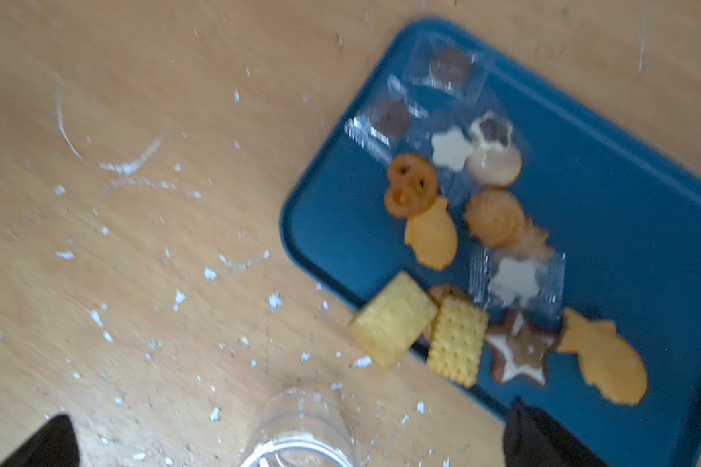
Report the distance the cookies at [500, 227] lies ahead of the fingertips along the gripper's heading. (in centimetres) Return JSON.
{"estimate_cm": 20.7}

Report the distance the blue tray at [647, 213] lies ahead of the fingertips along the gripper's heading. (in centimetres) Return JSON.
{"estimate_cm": 22.9}

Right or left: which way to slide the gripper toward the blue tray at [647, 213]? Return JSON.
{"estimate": "right"}

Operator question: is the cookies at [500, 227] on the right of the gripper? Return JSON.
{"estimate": true}

